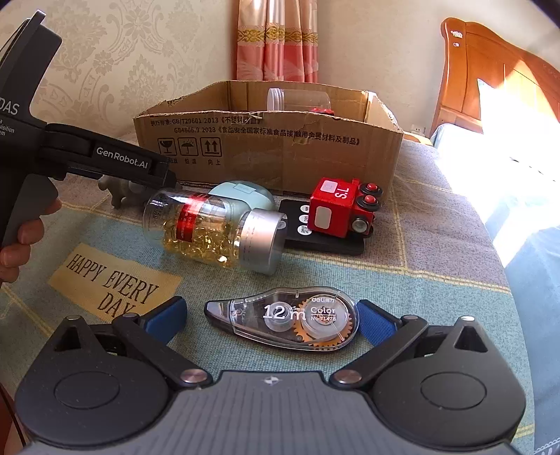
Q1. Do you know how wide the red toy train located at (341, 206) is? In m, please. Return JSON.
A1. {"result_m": 0.046}

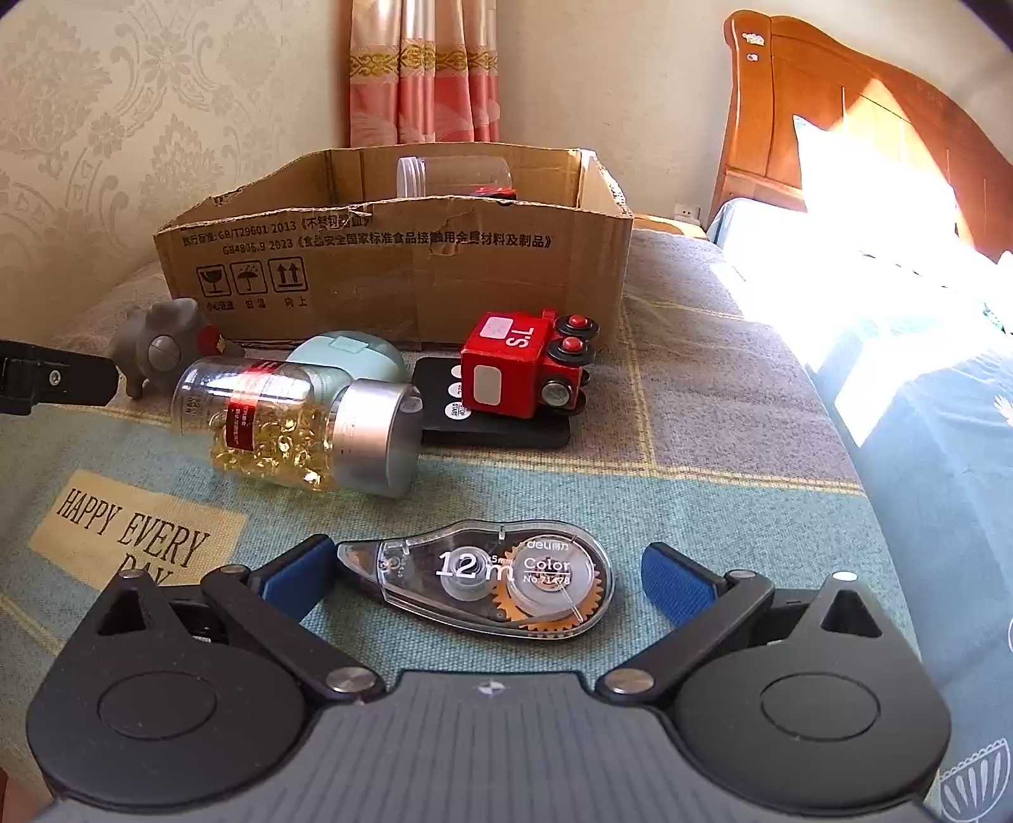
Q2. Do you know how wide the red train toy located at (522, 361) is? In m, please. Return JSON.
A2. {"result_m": 0.047}

